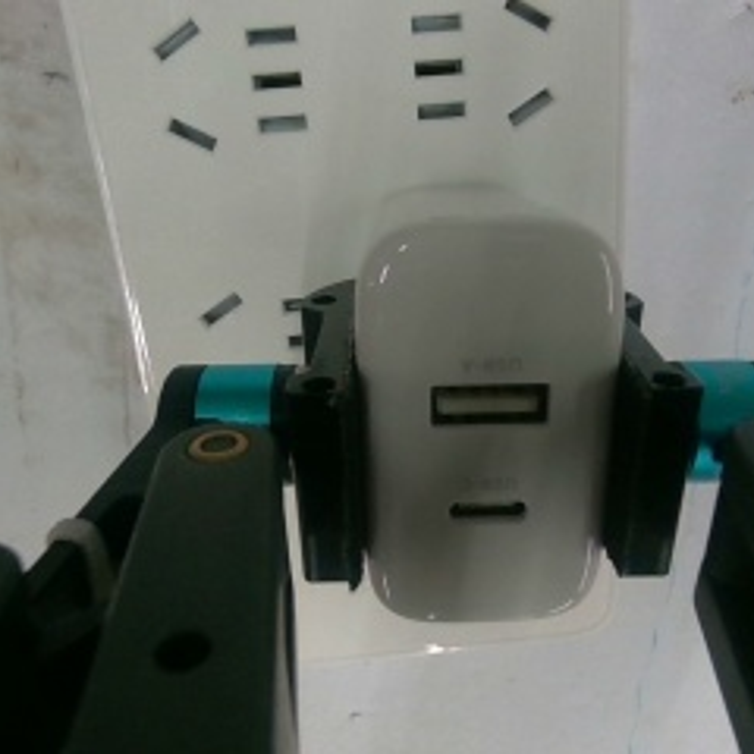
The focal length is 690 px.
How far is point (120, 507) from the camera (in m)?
0.073
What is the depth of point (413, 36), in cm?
10.5
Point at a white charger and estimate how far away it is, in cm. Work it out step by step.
Position in the image: (488, 287)
Opposite edges: (369, 403), (611, 403)
Apparent span = 611 - 369 = 242 px
True span ~ 3.0 cm
Distance = focal length * true span / apparent span = 690 * 3.0 / 242 = 8.6 cm
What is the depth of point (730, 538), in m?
0.073
